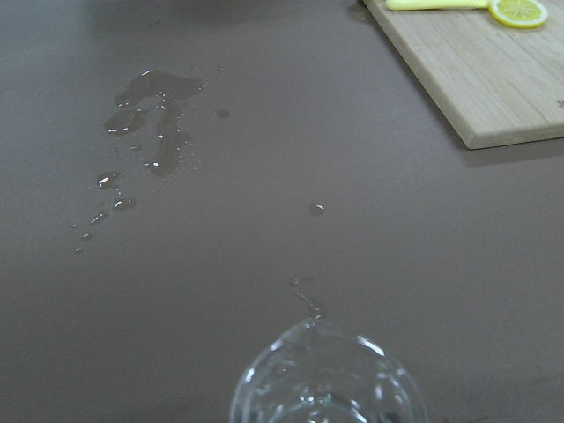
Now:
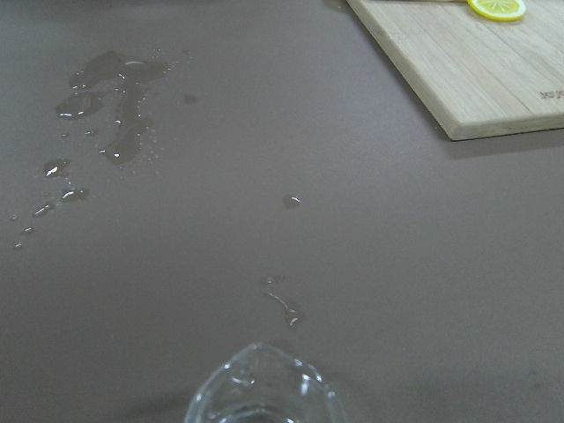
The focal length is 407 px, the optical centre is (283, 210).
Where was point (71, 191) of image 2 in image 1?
[121, 201]
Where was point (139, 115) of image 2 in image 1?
[178, 130]
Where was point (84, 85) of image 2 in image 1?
[128, 102]
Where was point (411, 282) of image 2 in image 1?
[425, 284]
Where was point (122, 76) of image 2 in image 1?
[162, 93]
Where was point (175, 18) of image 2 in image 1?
[208, 35]
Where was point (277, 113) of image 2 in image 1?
[303, 125]
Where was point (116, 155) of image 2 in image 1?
[159, 168]
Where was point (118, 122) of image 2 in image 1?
[160, 136]
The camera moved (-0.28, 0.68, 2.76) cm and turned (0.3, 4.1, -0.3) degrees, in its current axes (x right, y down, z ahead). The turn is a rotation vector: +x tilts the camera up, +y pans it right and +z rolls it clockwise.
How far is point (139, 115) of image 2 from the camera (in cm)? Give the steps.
Same point in image 1: (178, 130)
Lens distortion: small
With the camera's turn undone = (178, 130) rotated by (-0.3, -4.1, 0.3) degrees = (147, 130)
Disparity in y = 130 - 115 = 15 px
Pixels from centre = 130 - 210 = -80 px
Depth = (focal length * move down - pixels from centre * move ahead) / disparity = (407 * 0.68 - (-80) * 2.76) / 15 = (276.76 - (-220.8)) / 15 = 497.56 / 15 = 33.2 cm
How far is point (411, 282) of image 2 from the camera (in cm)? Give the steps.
Same point in image 1: (425, 284)
Lens distortion: small
With the camera's turn undone = (425, 284) rotated by (-0.3, -4.1, 0.3) degrees = (393, 285)
Disparity in x = 393 - 411 = -18 px
Pixels from centre = 393 - 283 = 110 px
Depth = (focal length * move right - pixels from centre * move ahead) / disparity = (407 * (-0.28) - 110 * 2.76) / (-18) = (-113.96 - 303.6) / (-18) = -417.56 / (-18) = 23.2 cm
